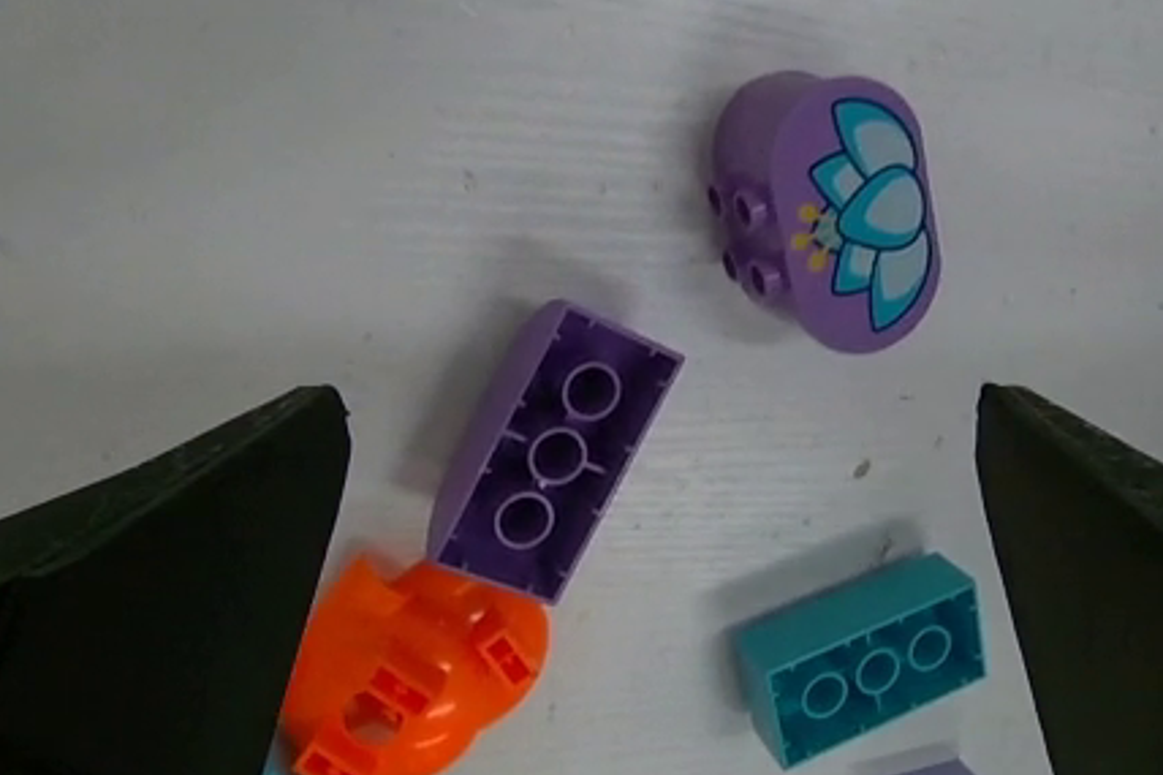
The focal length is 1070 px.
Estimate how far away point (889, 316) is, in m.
0.24
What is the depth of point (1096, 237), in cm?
30.1
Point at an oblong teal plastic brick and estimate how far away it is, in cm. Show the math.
Pixel: (854, 656)
Endpoints: (748, 703), (979, 606)
Size in pixels = √((979 − 748)² + (703 − 606)²) = 251 px
Physical size ≈ 6.7 cm
Depth = focal length × physical size / size in pixels = 1070 × 6.7 / 251 = 28.6 cm
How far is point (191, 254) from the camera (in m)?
0.21
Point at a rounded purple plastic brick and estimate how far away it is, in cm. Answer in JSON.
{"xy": [830, 210], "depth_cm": 23.2}
